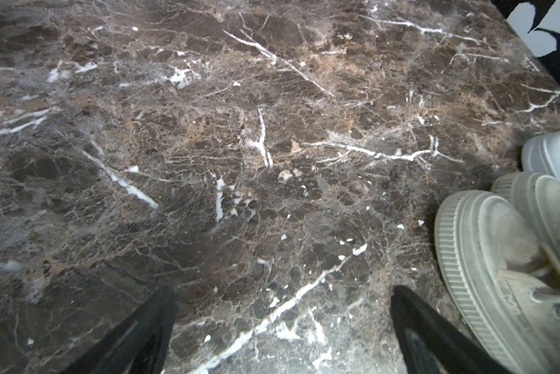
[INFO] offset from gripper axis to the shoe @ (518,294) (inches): 8.1 to the right, 3.4 down
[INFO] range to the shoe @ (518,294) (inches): 7.4
